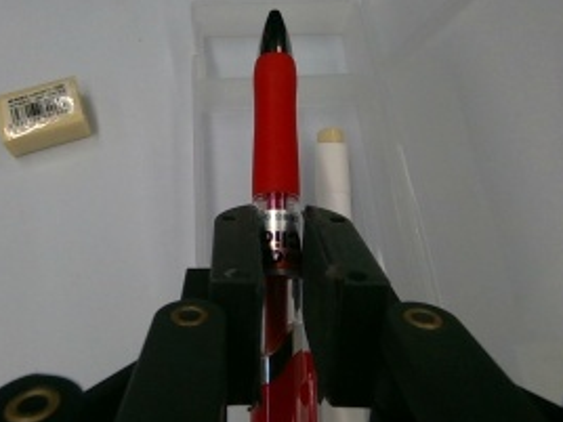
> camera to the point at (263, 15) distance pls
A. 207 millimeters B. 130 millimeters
A.
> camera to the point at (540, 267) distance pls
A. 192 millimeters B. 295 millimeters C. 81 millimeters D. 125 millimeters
D.
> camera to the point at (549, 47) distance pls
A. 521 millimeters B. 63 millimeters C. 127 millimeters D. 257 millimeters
C.
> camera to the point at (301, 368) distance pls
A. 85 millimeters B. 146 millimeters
A.
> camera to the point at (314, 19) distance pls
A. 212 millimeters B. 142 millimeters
A.
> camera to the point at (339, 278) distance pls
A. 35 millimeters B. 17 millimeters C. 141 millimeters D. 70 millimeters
D.
